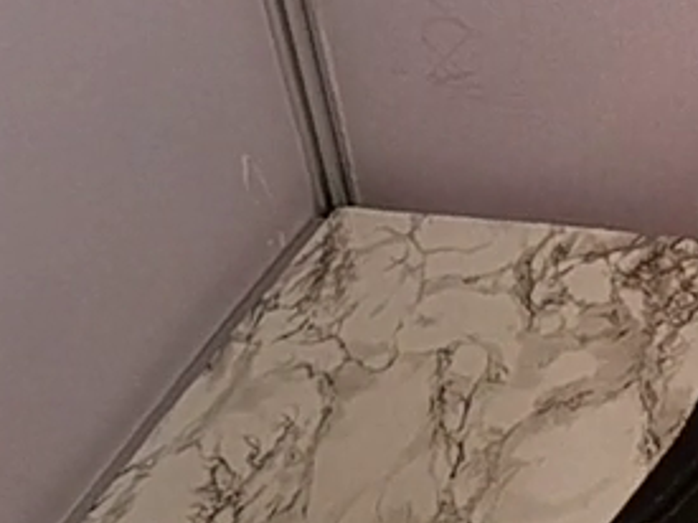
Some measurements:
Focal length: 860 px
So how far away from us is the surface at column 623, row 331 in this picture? Somewhere near 59.5 cm.
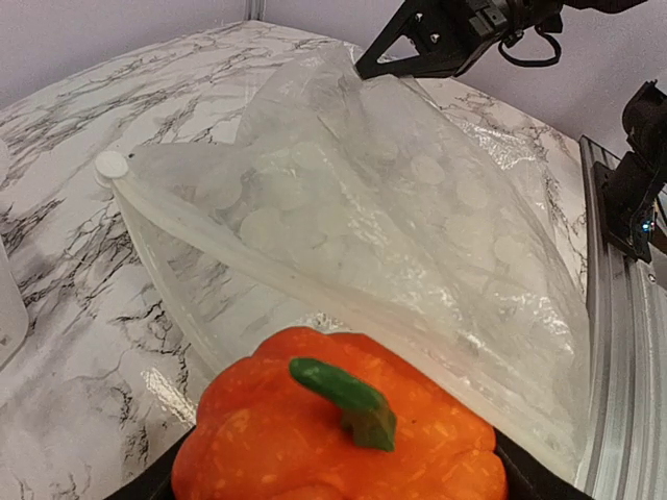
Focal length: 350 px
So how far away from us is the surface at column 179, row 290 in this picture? Somewhere near 18.5 cm.
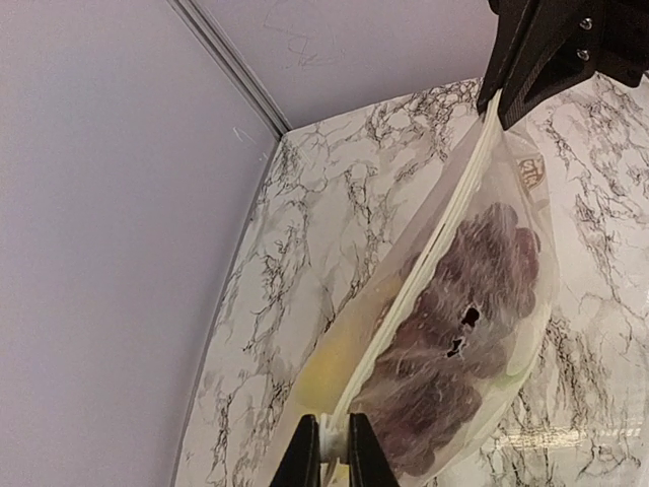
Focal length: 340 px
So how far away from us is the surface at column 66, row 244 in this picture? Somewhere near 32.2 cm.
